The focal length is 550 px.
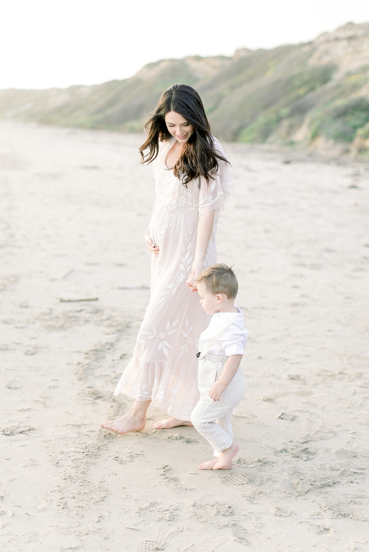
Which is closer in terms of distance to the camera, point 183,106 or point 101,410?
point 183,106

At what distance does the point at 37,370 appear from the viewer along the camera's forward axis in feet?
12.7

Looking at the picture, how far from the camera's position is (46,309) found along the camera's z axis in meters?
5.05

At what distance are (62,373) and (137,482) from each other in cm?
134

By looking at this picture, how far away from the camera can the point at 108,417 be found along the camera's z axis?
3.35 m

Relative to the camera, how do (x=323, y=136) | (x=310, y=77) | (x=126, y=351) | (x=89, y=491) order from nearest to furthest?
1. (x=89, y=491)
2. (x=126, y=351)
3. (x=323, y=136)
4. (x=310, y=77)

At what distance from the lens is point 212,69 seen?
47.6m

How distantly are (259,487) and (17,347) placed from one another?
7.36 ft

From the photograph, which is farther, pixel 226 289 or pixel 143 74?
pixel 143 74

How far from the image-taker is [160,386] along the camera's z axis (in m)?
3.14

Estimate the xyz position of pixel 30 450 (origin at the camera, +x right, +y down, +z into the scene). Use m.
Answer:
(-0.80, 0.91, 2.90)

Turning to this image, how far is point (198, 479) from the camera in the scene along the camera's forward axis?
277cm

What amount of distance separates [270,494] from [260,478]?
0.48 feet

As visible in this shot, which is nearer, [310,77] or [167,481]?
[167,481]

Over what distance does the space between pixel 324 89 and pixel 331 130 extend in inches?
234

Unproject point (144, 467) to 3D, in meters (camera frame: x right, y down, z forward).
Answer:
(-0.20, 0.98, 2.84)

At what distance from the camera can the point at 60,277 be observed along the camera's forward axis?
5.97 metres

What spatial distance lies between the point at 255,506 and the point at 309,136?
68.1ft

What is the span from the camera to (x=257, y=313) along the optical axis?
527 cm

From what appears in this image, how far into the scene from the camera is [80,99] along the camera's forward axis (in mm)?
59058

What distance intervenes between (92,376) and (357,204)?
798 cm

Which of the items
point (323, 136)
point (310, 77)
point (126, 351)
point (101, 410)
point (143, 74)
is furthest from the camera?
point (143, 74)

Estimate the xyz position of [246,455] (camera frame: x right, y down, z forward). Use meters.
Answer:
(0.34, 0.99, 3.06)
